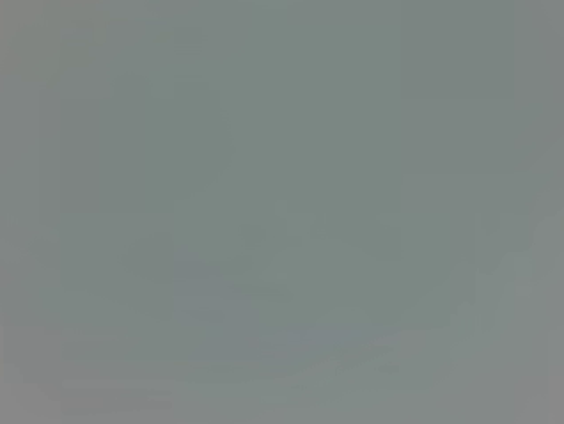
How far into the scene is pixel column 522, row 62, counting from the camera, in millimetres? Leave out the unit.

483

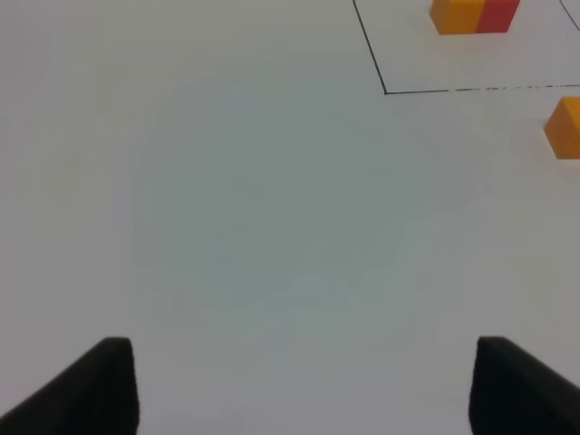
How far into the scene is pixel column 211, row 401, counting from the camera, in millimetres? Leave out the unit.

331

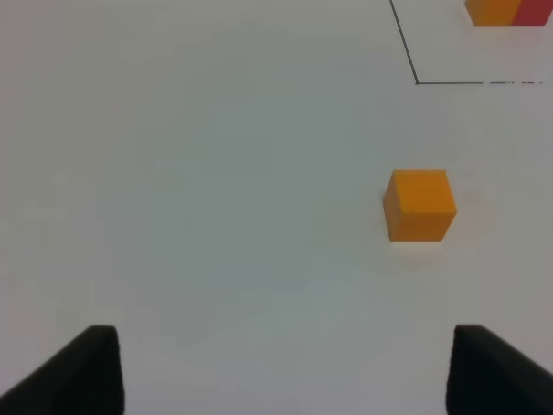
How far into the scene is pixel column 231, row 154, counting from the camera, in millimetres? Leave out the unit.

446

